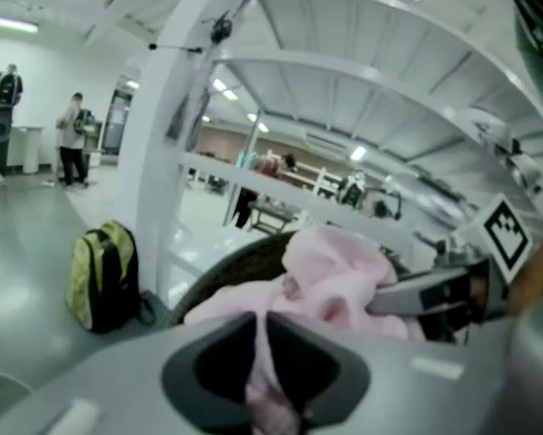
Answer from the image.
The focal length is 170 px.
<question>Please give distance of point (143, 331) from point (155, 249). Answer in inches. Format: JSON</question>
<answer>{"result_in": 14.8}</answer>
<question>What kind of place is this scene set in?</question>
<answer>A large indoor workspace with white walls</answer>
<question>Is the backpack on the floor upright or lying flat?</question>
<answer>Upright</answer>
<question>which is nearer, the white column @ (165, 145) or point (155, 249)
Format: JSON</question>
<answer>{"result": "white column @ (165, 145)"}</answer>
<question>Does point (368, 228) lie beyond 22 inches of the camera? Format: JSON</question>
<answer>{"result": false}</answer>
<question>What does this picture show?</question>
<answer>A gripper's view of pink fabric over a dark round container, with another gripper at the right, a yellow-green and black backpack on the floor, and people in the background of a large white room.</answer>
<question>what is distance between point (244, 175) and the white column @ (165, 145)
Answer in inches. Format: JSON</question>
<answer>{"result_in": 14.0}</answer>
